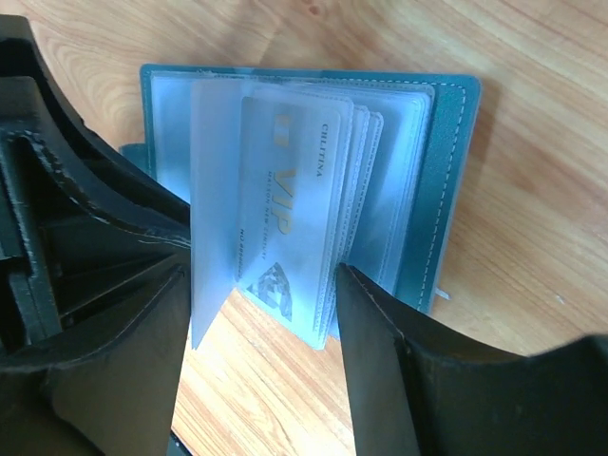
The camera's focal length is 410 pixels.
1. fingers to the card holder at pixel 407,203 how far
I need it in millimeters. Format: JSON
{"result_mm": 64}
